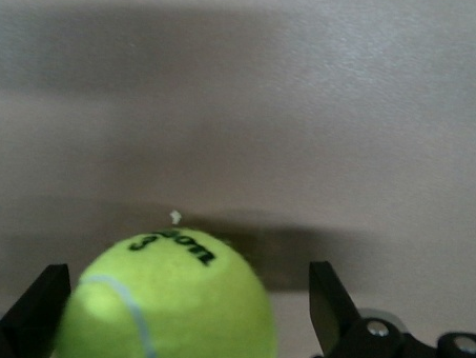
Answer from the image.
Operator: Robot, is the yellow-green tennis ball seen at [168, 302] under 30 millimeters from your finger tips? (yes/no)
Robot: No
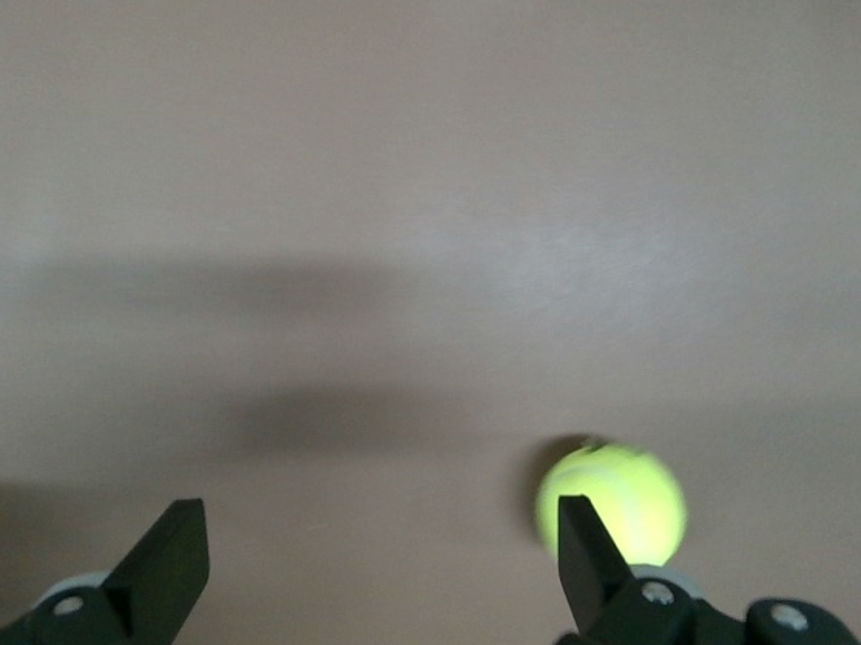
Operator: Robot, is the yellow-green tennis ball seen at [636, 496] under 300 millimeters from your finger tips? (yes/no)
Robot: Yes
